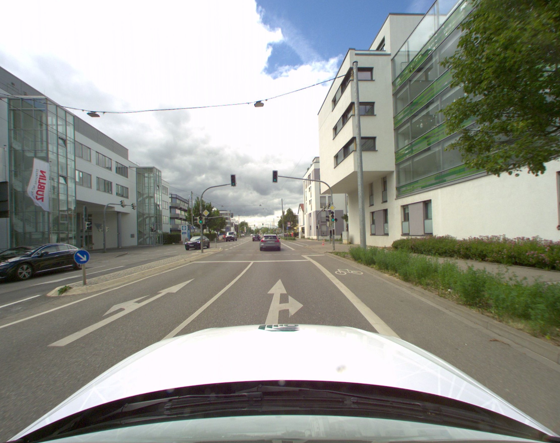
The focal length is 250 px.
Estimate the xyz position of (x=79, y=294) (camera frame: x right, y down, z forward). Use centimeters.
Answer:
(-539, 194, 639)

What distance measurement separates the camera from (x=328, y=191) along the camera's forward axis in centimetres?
2892

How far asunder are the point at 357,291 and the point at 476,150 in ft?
12.6

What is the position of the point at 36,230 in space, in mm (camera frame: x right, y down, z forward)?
(-21869, 827, 21545)

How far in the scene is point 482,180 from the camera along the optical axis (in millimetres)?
12455

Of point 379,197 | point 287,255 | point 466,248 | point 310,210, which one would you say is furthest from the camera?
point 310,210

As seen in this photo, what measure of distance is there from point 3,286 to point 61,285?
3.10 m

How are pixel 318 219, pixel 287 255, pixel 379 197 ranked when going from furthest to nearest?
pixel 318 219 → pixel 379 197 → pixel 287 255

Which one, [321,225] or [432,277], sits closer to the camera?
[432,277]

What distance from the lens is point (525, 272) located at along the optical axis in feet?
26.9

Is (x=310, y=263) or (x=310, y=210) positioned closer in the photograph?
(x=310, y=263)

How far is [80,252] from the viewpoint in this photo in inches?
274

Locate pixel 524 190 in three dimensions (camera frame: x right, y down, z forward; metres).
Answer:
(10.26, -1.27, 10.57)

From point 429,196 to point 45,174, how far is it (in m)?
29.4

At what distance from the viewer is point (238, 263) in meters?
12.7

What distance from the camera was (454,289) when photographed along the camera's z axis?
4744 millimetres

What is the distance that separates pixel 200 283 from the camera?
24.9ft

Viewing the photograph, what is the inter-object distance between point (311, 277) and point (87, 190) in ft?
123

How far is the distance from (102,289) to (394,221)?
20095 mm

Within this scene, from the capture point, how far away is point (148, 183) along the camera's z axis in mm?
45645

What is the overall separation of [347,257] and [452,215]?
6.84 m

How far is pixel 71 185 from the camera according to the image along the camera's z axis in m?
25.0

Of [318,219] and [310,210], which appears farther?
[310,210]
